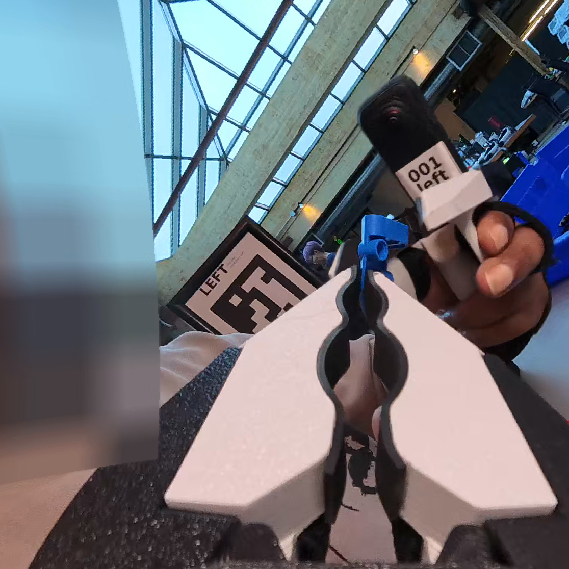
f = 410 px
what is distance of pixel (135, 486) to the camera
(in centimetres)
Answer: 7.0 centimetres
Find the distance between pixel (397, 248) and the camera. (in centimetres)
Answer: 16.1 centimetres
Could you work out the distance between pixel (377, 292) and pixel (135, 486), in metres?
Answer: 0.076 metres
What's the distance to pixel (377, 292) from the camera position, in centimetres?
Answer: 11.8 centimetres
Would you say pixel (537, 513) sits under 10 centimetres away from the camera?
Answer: yes
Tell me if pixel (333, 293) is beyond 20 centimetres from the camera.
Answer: no
